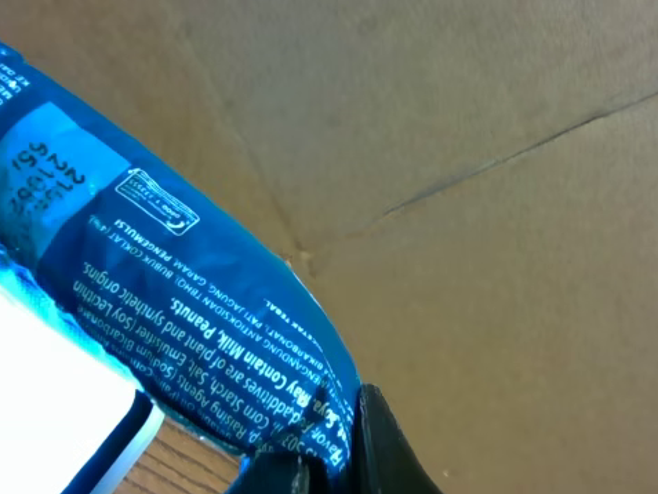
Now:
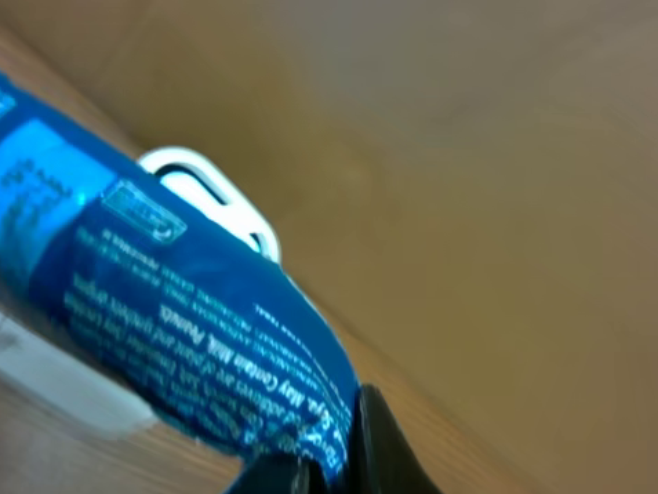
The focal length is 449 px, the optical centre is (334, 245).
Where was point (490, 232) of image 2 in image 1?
[446, 357]
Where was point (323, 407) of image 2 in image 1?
moved
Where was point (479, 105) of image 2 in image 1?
[465, 203]
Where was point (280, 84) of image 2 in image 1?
[196, 146]
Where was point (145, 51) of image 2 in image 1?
out of view
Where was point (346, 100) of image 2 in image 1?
[291, 178]
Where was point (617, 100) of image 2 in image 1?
[623, 212]
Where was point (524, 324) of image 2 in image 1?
[465, 463]
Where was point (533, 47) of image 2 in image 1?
[544, 139]
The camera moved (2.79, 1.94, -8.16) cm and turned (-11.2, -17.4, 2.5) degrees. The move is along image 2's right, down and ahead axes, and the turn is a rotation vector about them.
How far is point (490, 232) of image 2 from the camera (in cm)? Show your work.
In image 1: (446, 357)
Lens distortion: small
Corrected for the turn = (446, 357) rotated by (11.2, 17.4, -2.5) degrees = (606, 267)
Shift in x = 606 − 490 = 116 px
Pixels from centre = 606 − 334 = 272 px
Depth = (focal length × move right − pixels from centre × move ahead) ÷ shift = (449 × 2.79 − 272 × (-8.16)) ÷ 116 = (1252.71 − (-2219.52)) ÷ 116 = 3472.23 ÷ 116 = 29.9 cm
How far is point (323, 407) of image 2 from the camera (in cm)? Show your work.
In image 1: it moved, so can't triangulate
Estimated depth ≈ 7.3 cm
